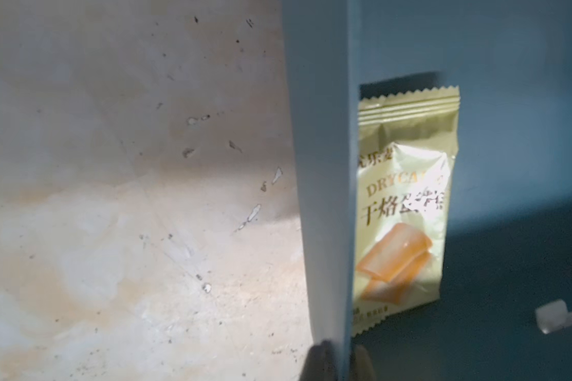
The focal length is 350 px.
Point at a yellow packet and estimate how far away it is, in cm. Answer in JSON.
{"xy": [406, 124], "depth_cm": 10.0}
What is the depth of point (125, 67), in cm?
15.3
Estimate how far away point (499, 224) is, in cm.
13.6
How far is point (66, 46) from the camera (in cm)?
14.5
